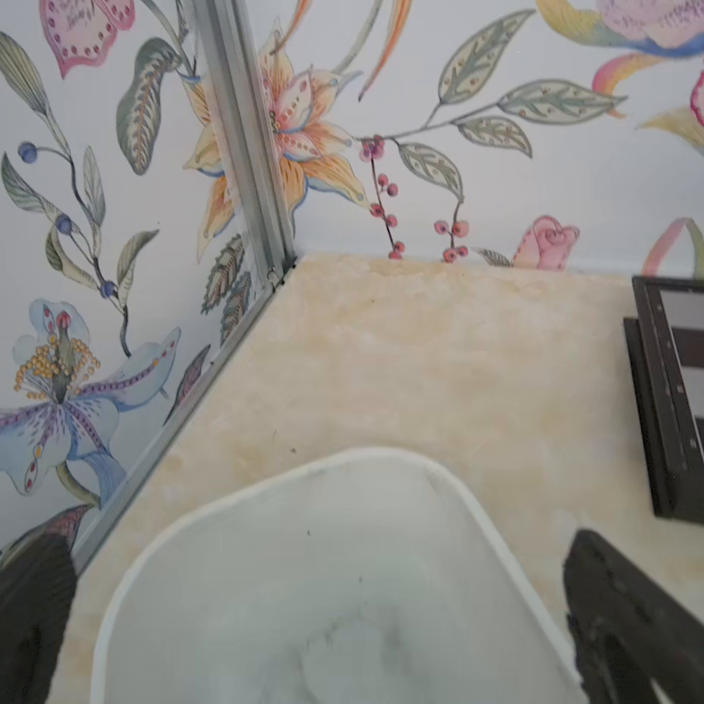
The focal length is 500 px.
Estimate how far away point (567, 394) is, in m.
0.331
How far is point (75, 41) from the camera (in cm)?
32.7
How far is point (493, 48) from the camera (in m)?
0.390
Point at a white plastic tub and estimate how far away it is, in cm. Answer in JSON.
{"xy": [335, 607], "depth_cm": 25.1}
